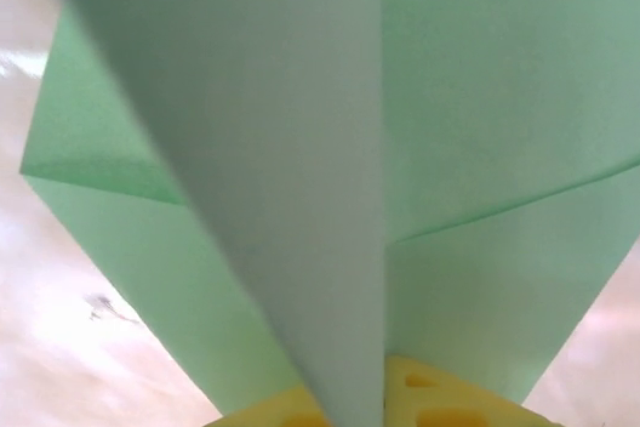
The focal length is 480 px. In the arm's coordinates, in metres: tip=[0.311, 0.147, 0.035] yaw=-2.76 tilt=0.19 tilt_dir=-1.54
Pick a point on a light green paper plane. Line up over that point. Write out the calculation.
Light green paper plane: pixel (515, 123)
Going straight down, the gripper lands at: (380, 338)
Gap right in the picture ≈ 0.033 m
Gap up in the picture ≈ 0.047 m
Picture right, in the arm's axes = (cos(yaw), sin(yaw)) = (cos(-2.76), sin(-2.76)) = (-0.928, -0.372)
Picture up, in the arm's axes = (-sin(yaw), cos(yaw)) = (0.372, -0.928)
Move = gap right × picture right + gap up × picture up = 0.033 × (-0.928, -0.372) + 0.047 × (0.372, -0.928) = (-0.013, -0.056) m
New position = tip + move = (0.311, 0.147) + (-0.013, -0.056) = (0.298, 0.091) m
Length of the move = √((-0.013)² + (-0.056)²) = 0.057 m
Lined up before moving (within 0.02 m)? 0.057 ≥ 0.02, so no
